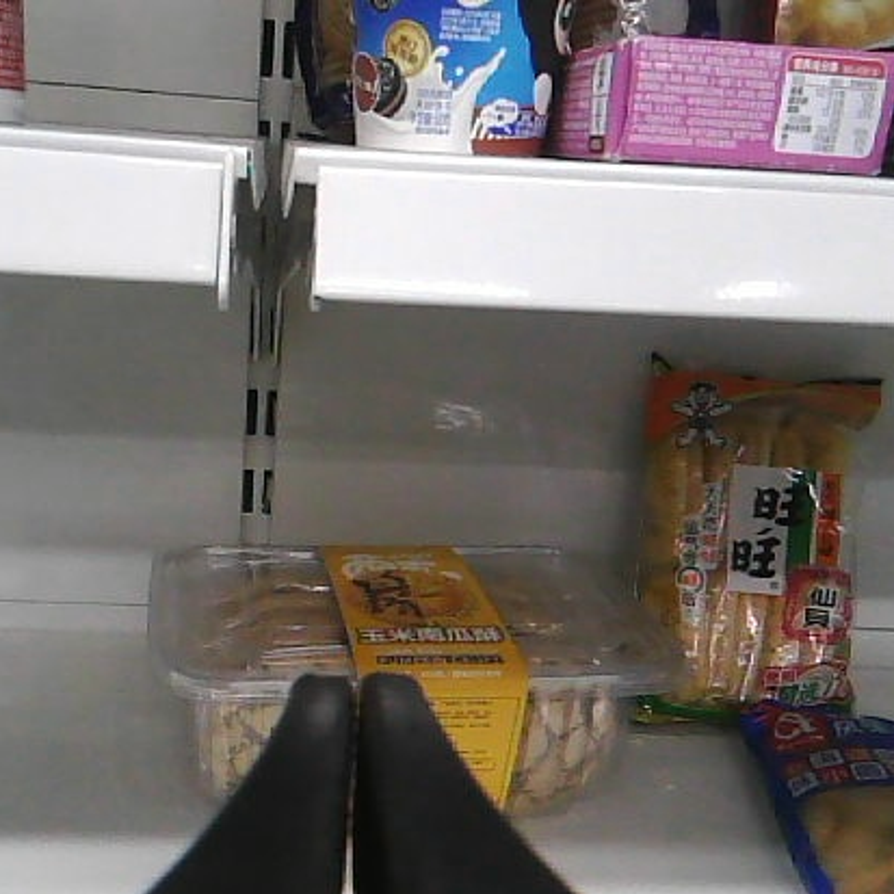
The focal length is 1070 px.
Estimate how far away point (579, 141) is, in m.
0.348
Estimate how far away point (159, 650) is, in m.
0.458
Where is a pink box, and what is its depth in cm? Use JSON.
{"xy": [646, 98], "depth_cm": 31.3}
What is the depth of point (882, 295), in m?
0.238
